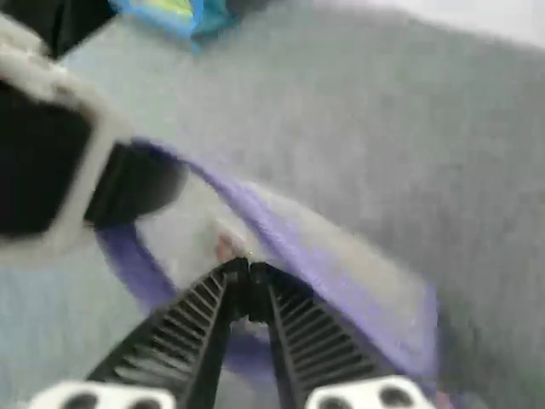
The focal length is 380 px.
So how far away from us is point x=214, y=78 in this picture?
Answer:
about 18.4 inches
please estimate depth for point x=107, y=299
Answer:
about 12.6 inches
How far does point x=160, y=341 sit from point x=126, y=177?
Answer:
about 2.5 inches
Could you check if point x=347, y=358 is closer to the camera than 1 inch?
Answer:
no
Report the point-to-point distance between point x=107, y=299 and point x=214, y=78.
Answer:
about 11.1 inches
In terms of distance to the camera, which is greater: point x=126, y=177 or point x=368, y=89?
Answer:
point x=368, y=89
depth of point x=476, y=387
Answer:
about 9.5 inches
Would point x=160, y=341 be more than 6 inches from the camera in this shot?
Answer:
no
